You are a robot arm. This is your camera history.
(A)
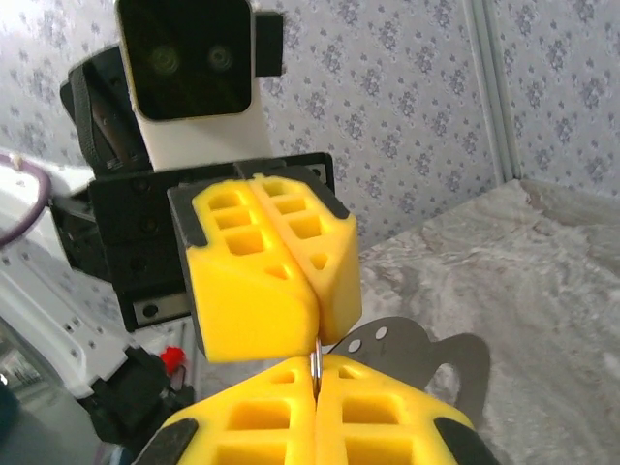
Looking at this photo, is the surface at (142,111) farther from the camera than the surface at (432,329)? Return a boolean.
False
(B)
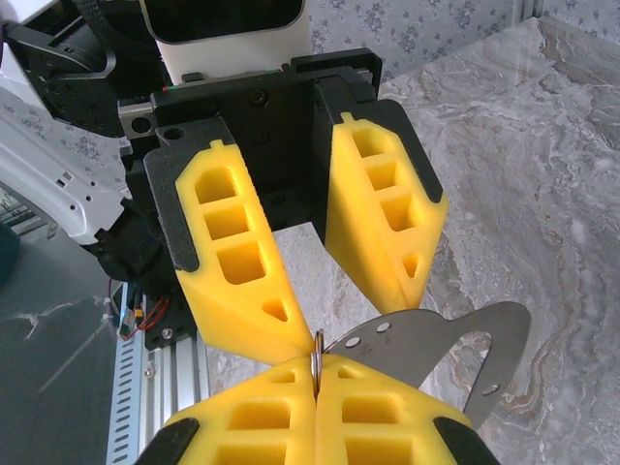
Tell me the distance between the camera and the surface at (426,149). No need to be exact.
Depth: 565 millimeters.
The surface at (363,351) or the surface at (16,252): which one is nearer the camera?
The surface at (363,351) is closest.
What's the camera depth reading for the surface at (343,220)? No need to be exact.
Approximately 129 millimeters.
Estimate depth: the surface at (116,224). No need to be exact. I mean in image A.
136 millimeters.
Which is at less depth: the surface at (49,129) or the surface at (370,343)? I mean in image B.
The closer one is the surface at (370,343).
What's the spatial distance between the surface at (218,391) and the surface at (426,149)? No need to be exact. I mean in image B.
roughly 435 millimeters
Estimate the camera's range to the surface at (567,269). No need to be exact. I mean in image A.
It's roughly 507 millimeters from the lens.
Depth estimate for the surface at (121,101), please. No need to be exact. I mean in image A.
It's 192 millimeters away.
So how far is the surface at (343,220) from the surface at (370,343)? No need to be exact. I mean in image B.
The distance is about 43 millimeters.
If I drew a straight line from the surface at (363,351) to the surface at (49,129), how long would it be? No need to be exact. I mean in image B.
Roughly 756 millimeters in a straight line.
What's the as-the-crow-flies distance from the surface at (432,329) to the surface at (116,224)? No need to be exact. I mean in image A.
Roughly 455 millimeters in a straight line.
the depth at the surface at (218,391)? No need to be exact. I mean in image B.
Estimated at 427 millimeters.
